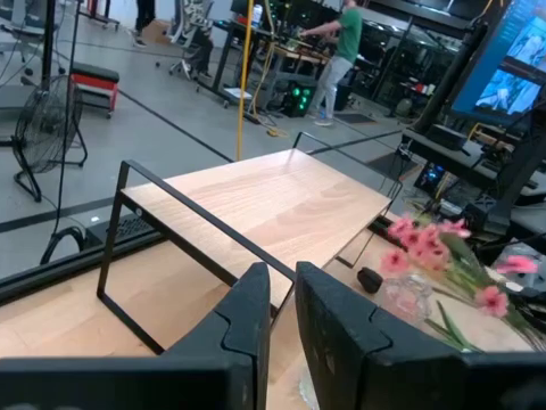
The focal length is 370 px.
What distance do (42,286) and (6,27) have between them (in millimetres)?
3457

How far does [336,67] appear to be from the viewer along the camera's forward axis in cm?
366.5

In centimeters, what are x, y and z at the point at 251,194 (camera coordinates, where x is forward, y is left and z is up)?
(45.2, 2.7, 1.3)

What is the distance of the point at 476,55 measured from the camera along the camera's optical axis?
1085 mm

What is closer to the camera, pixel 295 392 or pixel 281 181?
pixel 295 392

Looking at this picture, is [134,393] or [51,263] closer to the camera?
[134,393]

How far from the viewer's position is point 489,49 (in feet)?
3.549

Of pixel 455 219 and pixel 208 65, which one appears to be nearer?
pixel 455 219

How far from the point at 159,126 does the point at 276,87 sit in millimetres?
1496

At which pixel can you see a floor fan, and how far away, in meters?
[49,125], 1.896 meters

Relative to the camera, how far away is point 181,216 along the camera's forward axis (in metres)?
0.354

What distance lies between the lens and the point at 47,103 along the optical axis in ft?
5.969

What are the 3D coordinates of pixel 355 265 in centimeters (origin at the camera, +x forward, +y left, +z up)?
(69.3, -15.0, -11.3)

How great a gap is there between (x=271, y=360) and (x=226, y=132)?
3.235 metres

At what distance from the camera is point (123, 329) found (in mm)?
391

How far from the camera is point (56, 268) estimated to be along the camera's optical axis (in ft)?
1.374

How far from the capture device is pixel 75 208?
1878mm

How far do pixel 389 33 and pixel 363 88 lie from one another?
62.1 centimetres
